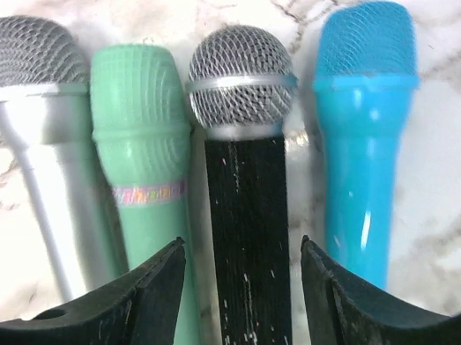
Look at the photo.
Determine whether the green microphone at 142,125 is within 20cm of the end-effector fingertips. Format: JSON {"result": true}
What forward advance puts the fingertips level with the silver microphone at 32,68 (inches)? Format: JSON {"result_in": 2.1}
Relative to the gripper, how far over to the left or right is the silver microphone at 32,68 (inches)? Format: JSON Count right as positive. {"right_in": -3.4}
